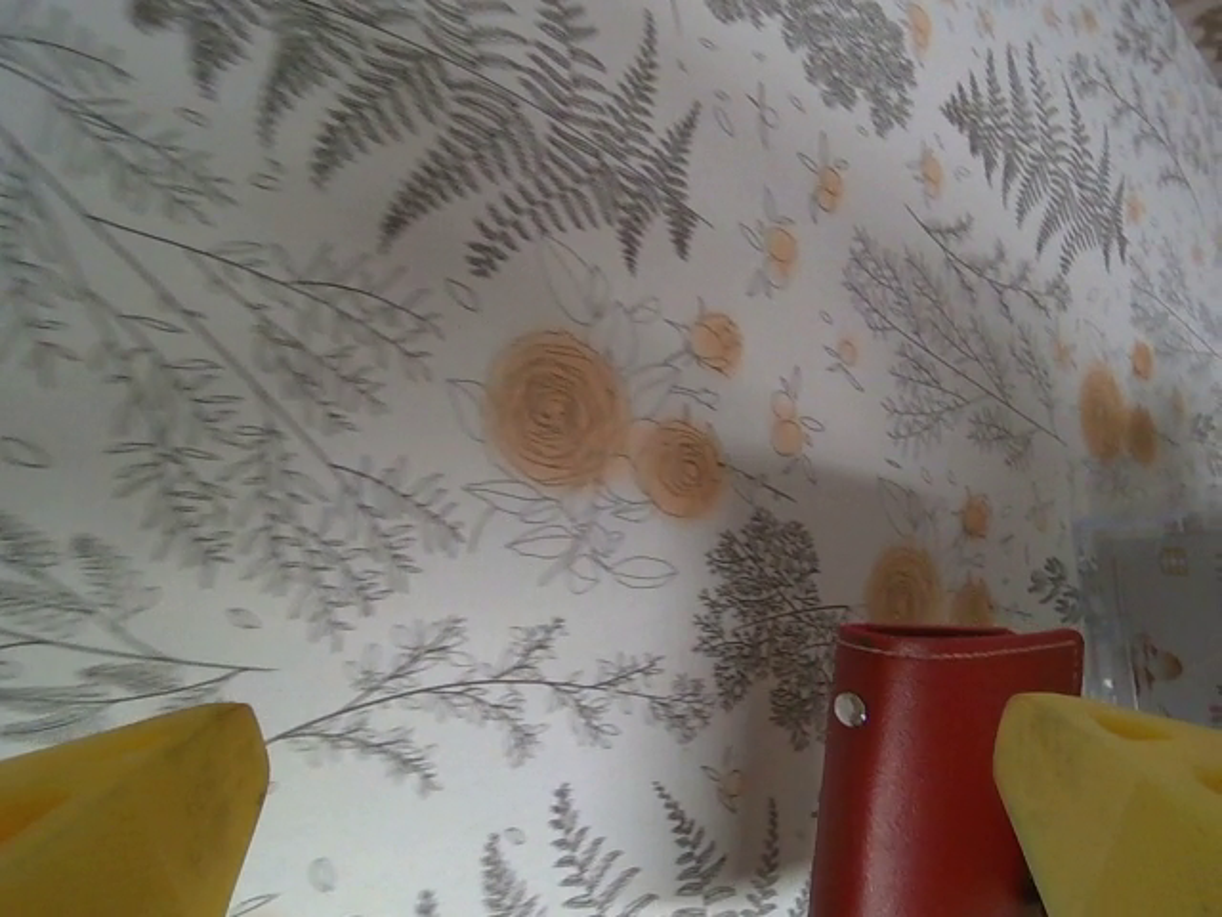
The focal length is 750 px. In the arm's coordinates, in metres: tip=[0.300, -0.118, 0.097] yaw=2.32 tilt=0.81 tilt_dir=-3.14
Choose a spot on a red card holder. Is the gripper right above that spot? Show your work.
Red card holder: pixel (913, 841)
Spot straight below the gripper: (408, 655)
Offset right in the image ≈ 0.078 m
Offset up in the image ≈ -0.036 m
Image right, in the arm's axes = (cos(yaw), sin(yaw)) = (cos(2.32), sin(2.32)) = (-0.681, 0.732)
Image up, in the arm's axes = (-sin(yaw), cos(yaw)) = (-0.732, -0.681)
Move = offset right * image right + offset up * image up = 0.078 * (-0.681, 0.732) + (-0.036) * (-0.732, -0.681) = (-0.027, 0.082) m
New position = tip + move = (0.300, -0.118) + (-0.027, 0.082) = (0.273, -0.036) m
Length of the move = sqrt((-0.027)^2 + 0.082^2) = 0.086 m
Lined up (within 0.02 m)? 0.086 >= 0.02, so no
